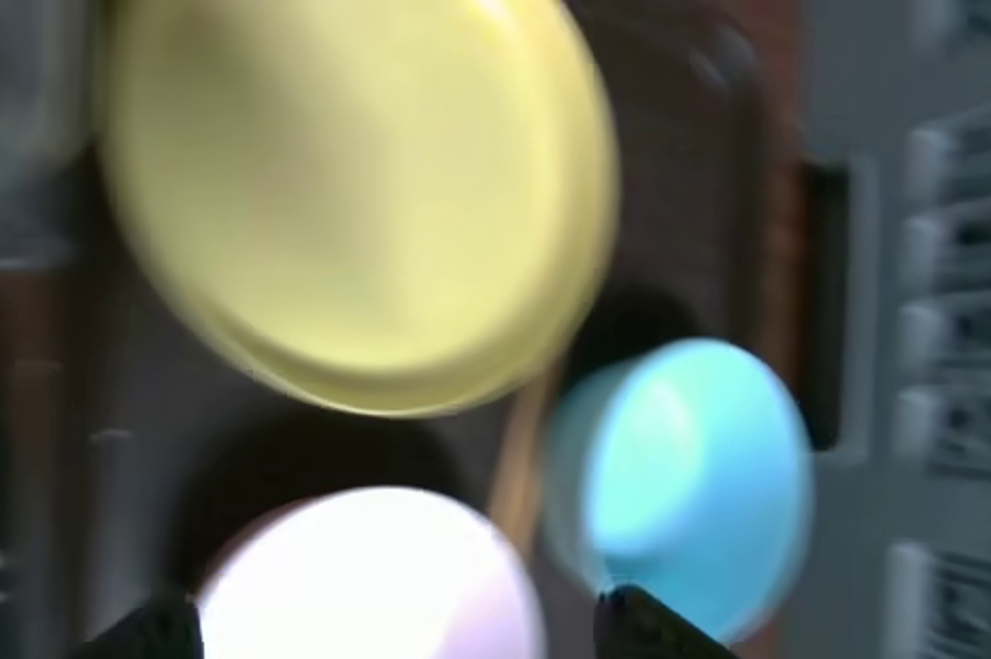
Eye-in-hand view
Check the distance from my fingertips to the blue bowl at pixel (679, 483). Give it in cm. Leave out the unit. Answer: 25.9
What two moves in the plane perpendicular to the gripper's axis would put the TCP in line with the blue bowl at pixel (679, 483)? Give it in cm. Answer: right 13.1 and down 11.1
